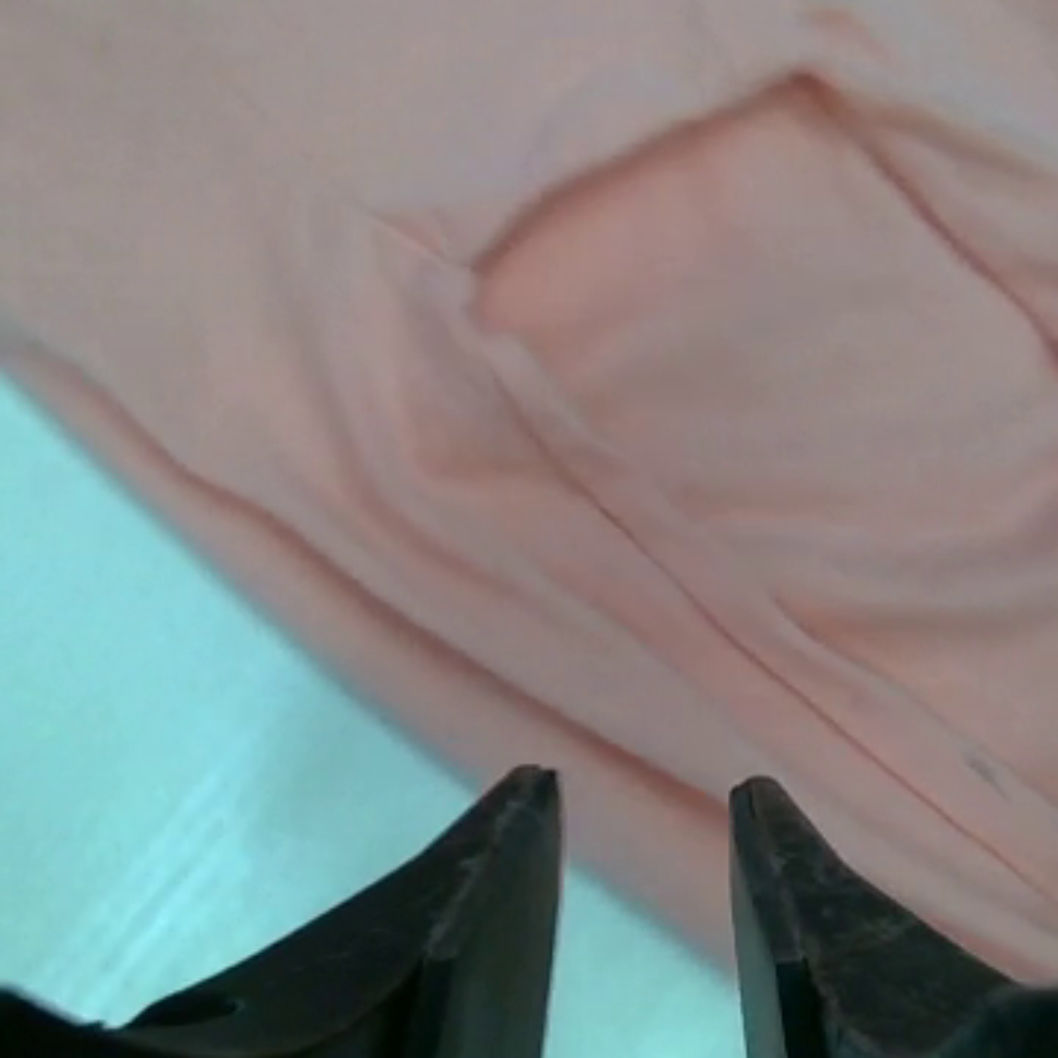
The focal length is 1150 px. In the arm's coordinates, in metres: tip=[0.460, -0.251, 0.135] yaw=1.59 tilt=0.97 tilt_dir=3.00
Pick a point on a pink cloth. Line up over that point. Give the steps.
Pink cloth: at (718, 362)
Where the gripper would land: (556, 767)
Gap right in the image ≈ 0.036 m
Gap up in the image ≈ 0.091 m
Image right, in the arm's axes = (cos(yaw), sin(yaw)) = (cos(1.59), sin(1.59)) = (-0.019, 1.000)
Image up, in the arm's axes = (-sin(yaw), cos(yaw)) = (-1.000, -0.019)
Move = gap right × image right + gap up × image up = 0.036 × (-0.019, 1.000) + 0.091 × (-1.000, -0.019) = (-0.092, 0.034) m
Target = tip + move = (0.460, -0.251) + (-0.092, 0.034) = (0.368, -0.217) m
Length of the move = √((-0.092)² + 0.034²) = 0.098 m
Lined up before the move (within 0.02 m)? 0.098 ≥ 0.02, so no
